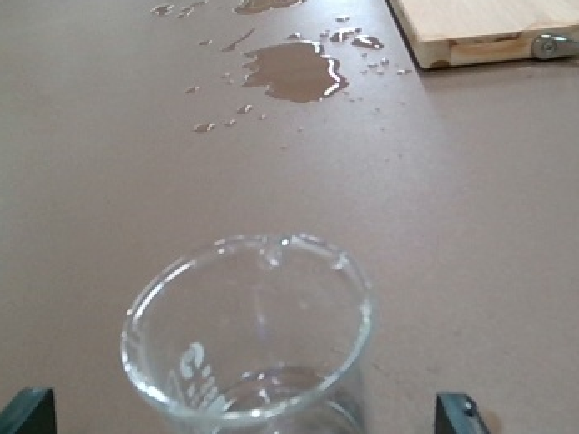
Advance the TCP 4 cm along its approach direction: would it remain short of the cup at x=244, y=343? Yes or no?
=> No
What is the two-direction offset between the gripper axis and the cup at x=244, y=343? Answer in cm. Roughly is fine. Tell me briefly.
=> The offset is 0 cm to the left and 1 cm up.
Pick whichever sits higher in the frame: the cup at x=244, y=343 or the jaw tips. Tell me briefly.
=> In the frame, the cup at x=244, y=343 appears higher than the jaw tips.
